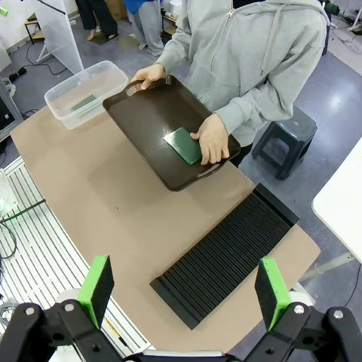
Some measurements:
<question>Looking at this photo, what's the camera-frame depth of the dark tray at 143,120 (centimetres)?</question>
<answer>82.6 centimetres</answer>
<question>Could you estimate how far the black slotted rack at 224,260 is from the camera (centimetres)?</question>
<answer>77.6 centimetres</answer>
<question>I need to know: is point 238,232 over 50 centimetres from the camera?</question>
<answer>yes</answer>
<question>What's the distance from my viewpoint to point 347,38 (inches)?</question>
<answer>118.3 inches</answer>
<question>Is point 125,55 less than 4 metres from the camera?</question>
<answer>yes</answer>
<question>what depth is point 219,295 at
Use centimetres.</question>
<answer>72.7 centimetres</answer>
